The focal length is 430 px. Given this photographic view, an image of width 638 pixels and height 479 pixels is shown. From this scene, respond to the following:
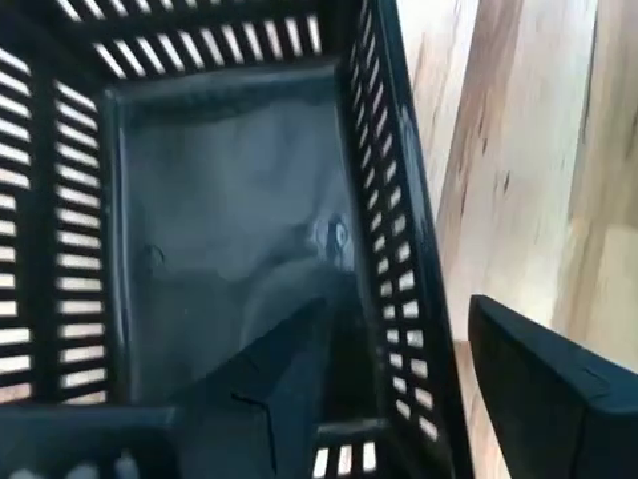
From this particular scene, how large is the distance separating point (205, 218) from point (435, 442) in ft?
0.350

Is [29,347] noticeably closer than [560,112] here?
Yes

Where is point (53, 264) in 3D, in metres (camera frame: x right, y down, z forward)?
(-0.080, 0.008, 0.139)

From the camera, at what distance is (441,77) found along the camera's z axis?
0.516ft

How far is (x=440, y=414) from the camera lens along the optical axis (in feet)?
0.304

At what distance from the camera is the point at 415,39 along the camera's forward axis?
16.1cm

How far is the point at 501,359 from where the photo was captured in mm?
82

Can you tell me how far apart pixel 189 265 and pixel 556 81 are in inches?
5.92

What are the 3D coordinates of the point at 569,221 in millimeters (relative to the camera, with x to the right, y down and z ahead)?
(88, -6, 144)

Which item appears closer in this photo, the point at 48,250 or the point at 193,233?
the point at 48,250

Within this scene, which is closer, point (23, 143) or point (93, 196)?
point (23, 143)

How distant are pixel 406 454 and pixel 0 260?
0.413ft

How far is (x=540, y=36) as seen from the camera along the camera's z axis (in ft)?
0.512

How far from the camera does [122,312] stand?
0.157 meters

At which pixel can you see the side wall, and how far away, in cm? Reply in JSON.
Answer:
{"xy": [395, 253], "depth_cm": 12.2}

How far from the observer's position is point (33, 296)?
130 mm

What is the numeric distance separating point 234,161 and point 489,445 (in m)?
0.132

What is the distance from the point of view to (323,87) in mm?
163
